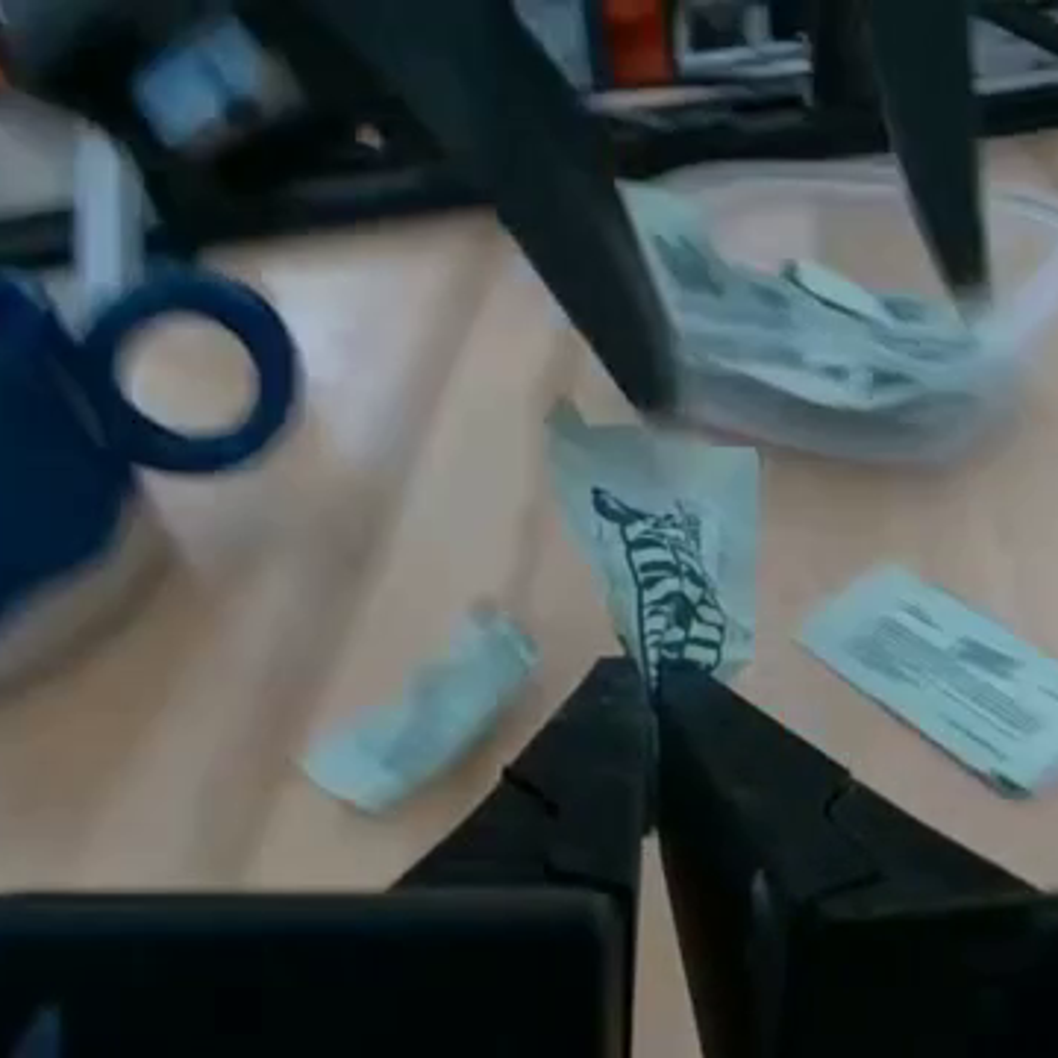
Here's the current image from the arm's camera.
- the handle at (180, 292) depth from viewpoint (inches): 11
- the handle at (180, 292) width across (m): 0.06
